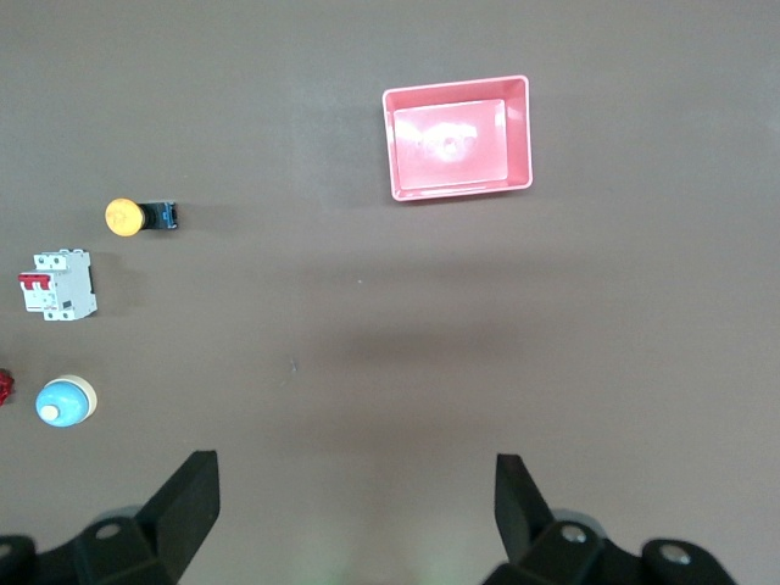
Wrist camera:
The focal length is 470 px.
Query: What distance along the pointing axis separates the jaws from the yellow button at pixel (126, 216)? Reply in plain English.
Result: Depth-wise, along the approach, the yellow button at pixel (126, 216) lies in front of the fingers by 33.7 cm.
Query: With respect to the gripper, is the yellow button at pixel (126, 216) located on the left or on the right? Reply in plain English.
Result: To center on the yellow button at pixel (126, 216), the arm must translate left.
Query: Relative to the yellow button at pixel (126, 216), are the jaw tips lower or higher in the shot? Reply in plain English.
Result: The jaw tips are lower in the shot.
